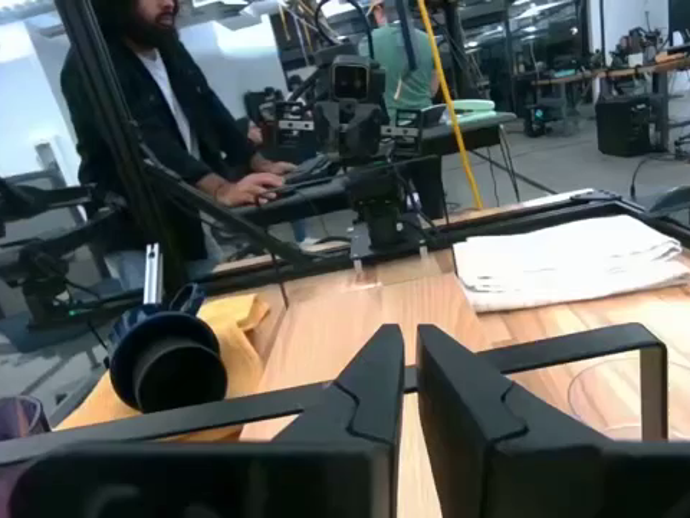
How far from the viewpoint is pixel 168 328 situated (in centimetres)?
46.4

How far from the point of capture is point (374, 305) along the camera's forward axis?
47.8 centimetres

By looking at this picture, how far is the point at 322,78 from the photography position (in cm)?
61.9

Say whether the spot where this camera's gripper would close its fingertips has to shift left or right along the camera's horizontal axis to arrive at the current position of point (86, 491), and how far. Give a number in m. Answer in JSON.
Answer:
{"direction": "left", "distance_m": 0.037}

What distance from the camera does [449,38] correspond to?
4.562ft

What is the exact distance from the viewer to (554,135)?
5298 millimetres

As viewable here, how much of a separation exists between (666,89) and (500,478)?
5775 millimetres

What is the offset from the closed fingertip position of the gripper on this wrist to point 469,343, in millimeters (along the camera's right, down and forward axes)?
(84, 49, 261)

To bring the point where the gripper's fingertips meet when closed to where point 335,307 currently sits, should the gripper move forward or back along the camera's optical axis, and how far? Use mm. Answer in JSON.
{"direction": "forward", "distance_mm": 389}

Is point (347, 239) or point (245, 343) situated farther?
point (347, 239)

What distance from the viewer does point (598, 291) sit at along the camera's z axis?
0.47 meters

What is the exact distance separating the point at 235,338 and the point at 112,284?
0.54 meters

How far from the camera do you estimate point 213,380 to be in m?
0.44

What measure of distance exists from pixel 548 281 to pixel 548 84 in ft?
17.27

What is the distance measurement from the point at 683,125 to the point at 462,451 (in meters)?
5.83

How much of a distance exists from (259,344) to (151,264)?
287 millimetres

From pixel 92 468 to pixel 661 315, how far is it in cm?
49.1

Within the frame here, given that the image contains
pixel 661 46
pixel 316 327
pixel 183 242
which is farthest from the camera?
pixel 661 46

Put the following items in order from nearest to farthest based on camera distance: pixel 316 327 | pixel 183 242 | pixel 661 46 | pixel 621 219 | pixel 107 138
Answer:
pixel 316 327
pixel 621 219
pixel 107 138
pixel 183 242
pixel 661 46

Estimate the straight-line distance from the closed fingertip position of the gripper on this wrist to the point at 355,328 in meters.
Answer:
0.34

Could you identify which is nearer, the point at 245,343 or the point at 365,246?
the point at 245,343

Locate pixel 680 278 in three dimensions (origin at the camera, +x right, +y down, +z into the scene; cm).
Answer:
(34.7, 2.0, 45.7)

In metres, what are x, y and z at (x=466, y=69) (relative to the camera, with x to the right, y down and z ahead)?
(0.369, -0.571, 1.383)

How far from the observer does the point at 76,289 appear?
873mm

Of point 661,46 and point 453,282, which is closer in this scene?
point 453,282

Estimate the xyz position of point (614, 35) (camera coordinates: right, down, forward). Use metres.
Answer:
(2.745, -2.274, 4.547)

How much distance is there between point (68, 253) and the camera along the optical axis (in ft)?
2.85
